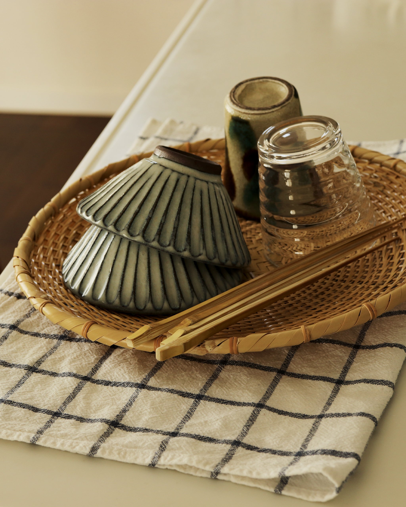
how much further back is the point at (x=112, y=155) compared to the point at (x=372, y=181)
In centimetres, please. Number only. 13.0
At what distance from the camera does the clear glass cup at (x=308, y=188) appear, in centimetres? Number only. 53.2
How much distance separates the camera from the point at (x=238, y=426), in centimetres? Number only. 44.9
